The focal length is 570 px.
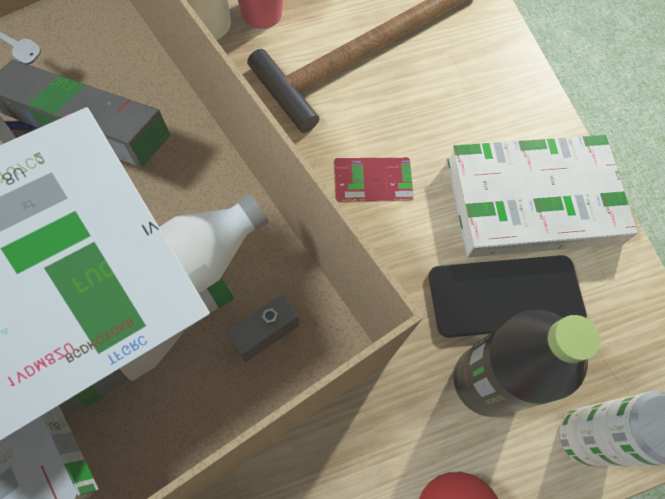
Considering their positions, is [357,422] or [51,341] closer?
[51,341]

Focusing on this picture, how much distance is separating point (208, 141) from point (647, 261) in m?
0.498

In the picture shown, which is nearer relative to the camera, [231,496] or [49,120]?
[231,496]

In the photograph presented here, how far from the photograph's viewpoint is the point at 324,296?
1.906 ft

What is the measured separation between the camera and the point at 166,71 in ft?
2.201

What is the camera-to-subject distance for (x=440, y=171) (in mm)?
643

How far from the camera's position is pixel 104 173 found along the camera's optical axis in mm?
372

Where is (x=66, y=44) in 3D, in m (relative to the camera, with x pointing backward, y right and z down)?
(-0.678, -0.317, -0.244)

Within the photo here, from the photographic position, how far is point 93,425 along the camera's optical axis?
526mm

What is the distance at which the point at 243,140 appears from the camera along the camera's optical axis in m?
0.577

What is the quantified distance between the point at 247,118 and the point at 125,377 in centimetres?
25.4

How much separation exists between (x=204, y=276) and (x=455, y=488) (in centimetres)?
26.9

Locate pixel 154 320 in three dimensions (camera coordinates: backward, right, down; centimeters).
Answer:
(-37.9, -11.9, 4.7)

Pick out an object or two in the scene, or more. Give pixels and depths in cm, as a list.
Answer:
- card (373, 179): 63.5 cm
- key (22, 49): 59.9 cm
- box (66, 96): 56.7 cm
- hammer (337, 61): 66.3 cm

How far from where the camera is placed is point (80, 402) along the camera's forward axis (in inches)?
19.28

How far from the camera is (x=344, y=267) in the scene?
502 millimetres

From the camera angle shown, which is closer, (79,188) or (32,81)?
(79,188)

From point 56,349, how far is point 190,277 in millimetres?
119
